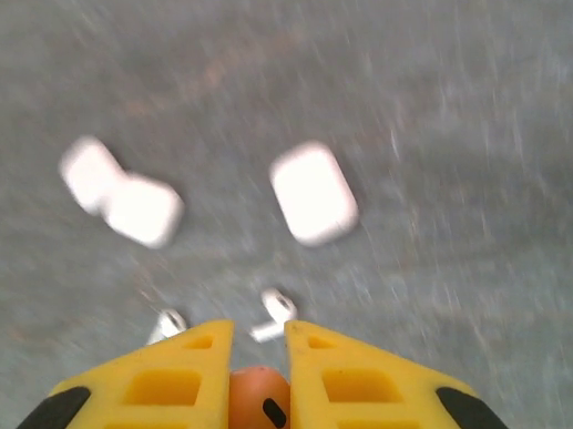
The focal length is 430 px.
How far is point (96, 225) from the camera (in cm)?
35.0
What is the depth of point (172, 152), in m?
0.346
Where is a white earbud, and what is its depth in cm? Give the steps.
Location: (280, 308)
Opposite edges: (268, 339), (282, 295)
Size in pixels = sqrt((282 - 268)**2 + (339 - 295)**2) = 46 px
True size ~ 2.8 cm
Depth = focal length * true size / size in pixels = 430 * 2.8 / 46 = 26.2 cm
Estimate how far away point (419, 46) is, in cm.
29.6
